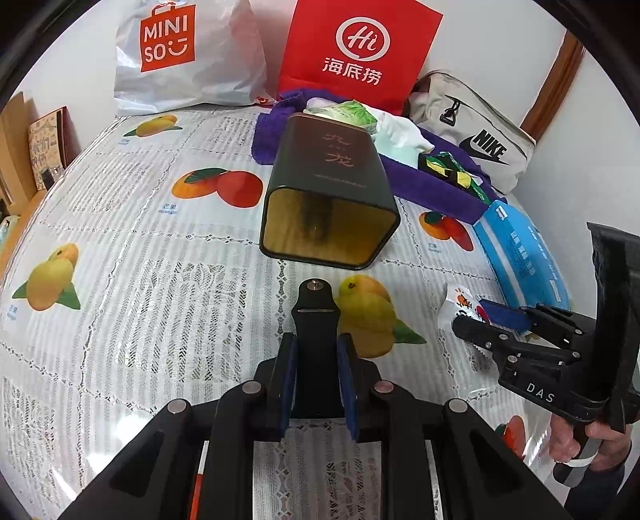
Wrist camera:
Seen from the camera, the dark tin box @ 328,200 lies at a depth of 13cm.
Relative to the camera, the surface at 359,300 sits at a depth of 17cm.
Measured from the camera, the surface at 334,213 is 14cm away.
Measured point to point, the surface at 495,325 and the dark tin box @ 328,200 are 19cm apart.
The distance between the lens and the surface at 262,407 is 7cm.
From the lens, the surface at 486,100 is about 31cm away.
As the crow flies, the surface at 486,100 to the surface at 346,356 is 57cm.
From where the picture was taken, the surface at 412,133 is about 27cm away.
